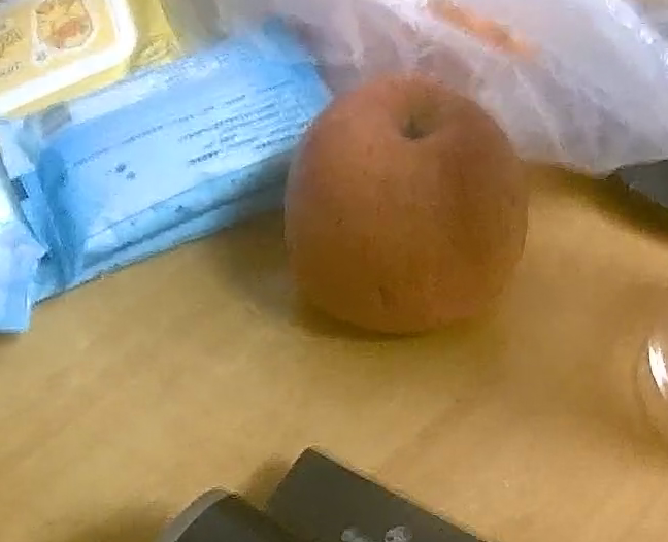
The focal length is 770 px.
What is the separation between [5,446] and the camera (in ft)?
0.739

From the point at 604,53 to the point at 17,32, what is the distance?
236mm

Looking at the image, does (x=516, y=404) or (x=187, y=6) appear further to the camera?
(x=187, y=6)

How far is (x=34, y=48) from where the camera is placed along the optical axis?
0.301m

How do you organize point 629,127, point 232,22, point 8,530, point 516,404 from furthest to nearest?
point 232,22 > point 629,127 > point 516,404 > point 8,530

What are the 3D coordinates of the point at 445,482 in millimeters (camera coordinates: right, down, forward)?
(33, 60, 214)

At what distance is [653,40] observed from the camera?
224 mm

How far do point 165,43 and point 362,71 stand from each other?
80mm

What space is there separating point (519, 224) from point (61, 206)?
0.495 feet

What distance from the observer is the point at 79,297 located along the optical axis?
0.264 meters

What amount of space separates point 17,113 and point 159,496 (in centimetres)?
17.2

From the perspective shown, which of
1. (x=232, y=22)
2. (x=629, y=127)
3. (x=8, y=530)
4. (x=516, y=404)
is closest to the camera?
(x=8, y=530)

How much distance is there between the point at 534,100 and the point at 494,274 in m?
0.092

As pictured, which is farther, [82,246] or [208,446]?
[82,246]

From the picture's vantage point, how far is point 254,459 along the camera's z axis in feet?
0.724

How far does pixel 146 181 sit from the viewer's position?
253 millimetres

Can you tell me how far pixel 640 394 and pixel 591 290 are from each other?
0.043 m

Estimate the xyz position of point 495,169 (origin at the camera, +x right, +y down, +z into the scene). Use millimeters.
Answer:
(47, -30, 218)

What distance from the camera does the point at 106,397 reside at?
23.6 centimetres

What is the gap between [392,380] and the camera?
238mm

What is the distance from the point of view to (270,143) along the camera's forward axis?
266 millimetres

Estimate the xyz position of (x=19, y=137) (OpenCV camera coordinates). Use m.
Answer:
(-0.116, -0.054, 0.269)

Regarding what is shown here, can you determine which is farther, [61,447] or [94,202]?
[94,202]
